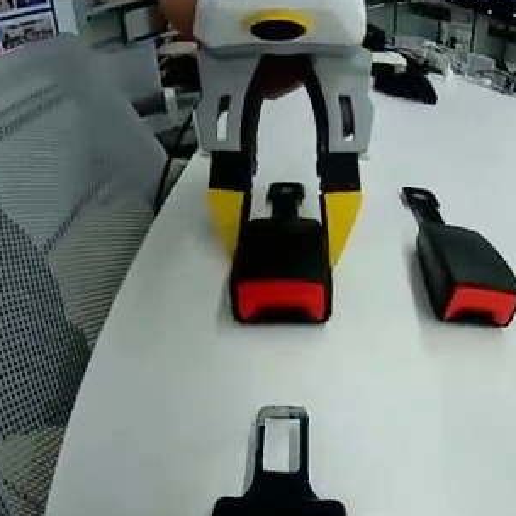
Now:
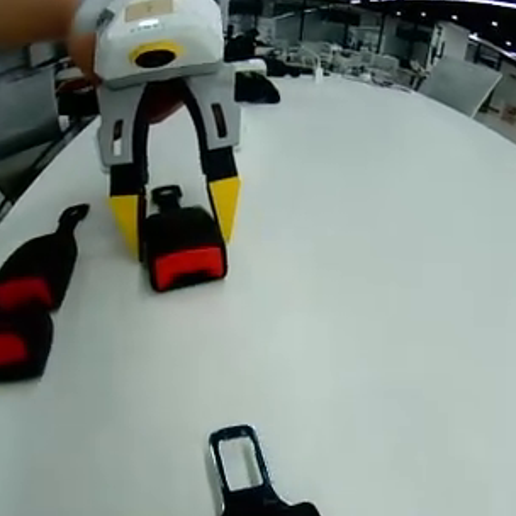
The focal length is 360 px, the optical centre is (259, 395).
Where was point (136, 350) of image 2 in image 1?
[457, 398]
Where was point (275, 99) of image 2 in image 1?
[431, 99]
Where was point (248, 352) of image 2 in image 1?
out of view
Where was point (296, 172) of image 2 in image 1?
[505, 197]
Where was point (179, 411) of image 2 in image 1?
[513, 478]
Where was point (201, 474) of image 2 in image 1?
out of view
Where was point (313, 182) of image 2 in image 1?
out of view
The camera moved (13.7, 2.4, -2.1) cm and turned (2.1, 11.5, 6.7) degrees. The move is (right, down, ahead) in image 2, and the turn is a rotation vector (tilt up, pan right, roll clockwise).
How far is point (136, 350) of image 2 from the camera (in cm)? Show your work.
Same point in image 1: (457, 398)
Lens distortion: too large to triangulate
Depth by eye ≈ 20.1 cm
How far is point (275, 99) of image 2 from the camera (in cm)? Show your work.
Same point in image 1: (431, 99)
Lens distortion: too large to triangulate
Depth by eye ≈ 55.7 cm
